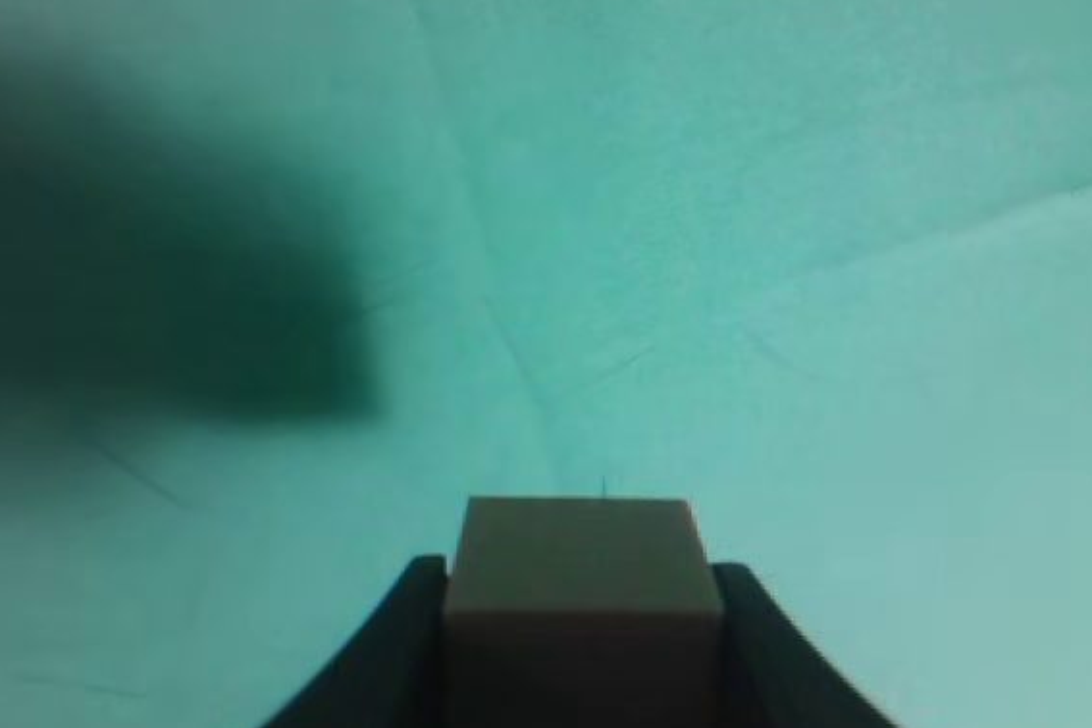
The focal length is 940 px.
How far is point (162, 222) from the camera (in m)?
0.191
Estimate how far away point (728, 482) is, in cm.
20.7
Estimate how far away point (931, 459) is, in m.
0.212
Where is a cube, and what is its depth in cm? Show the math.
Pixel: (584, 609)
Endpoints: (447, 671), (715, 671)
Apparent size = 715 - 447 = 268 px
Real size ≈ 2.7 cm
Depth = focal length * real size / apparent size = 940 * 2.7 / 268 = 9.5 cm
